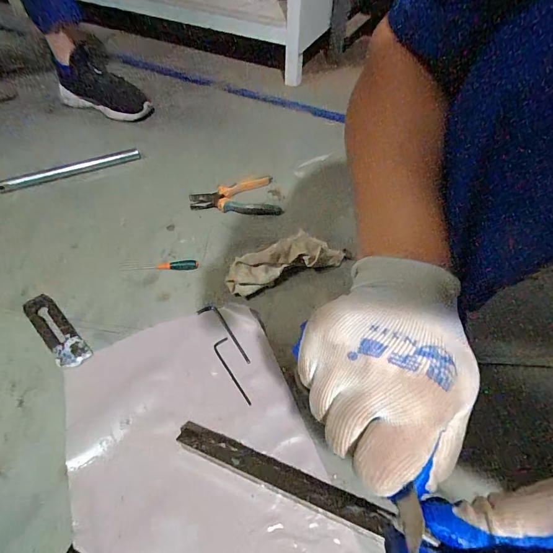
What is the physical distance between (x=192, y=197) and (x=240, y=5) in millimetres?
608

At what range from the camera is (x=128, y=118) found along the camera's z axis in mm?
931

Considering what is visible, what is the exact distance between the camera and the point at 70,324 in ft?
1.870

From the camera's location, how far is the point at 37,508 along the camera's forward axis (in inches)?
16.66

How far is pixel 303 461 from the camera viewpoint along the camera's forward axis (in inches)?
17.99

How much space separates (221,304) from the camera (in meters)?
0.594

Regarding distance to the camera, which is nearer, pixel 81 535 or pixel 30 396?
pixel 81 535

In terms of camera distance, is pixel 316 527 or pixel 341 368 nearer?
pixel 341 368

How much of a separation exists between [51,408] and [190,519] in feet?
0.805

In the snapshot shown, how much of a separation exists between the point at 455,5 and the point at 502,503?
0.320m

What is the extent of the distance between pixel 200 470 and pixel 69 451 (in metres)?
0.171

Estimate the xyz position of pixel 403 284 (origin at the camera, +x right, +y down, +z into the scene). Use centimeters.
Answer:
(7.9, 0.5, 21.9)

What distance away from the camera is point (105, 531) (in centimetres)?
40.9

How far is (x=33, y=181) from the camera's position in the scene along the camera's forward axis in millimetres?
760

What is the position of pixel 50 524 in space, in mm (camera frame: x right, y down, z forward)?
(-265, 290, 413)

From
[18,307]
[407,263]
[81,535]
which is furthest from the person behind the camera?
[18,307]

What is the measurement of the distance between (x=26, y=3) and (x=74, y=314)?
780 mm

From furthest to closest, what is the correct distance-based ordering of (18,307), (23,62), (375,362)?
(23,62) → (18,307) → (375,362)

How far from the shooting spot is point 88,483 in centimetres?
43.5

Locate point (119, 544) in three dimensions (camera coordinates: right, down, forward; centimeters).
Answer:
(-18.0, 30.6, 40.3)

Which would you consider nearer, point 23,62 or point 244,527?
point 244,527

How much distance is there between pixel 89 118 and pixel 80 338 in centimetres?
77.6

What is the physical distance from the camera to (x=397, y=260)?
23.0 cm
